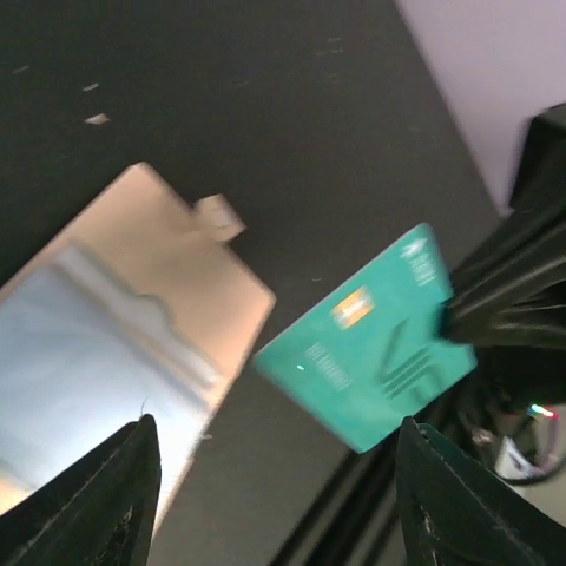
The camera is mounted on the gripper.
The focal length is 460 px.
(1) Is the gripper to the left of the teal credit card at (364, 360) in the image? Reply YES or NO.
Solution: YES
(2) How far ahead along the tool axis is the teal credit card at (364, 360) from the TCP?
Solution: 4.1 centimeters
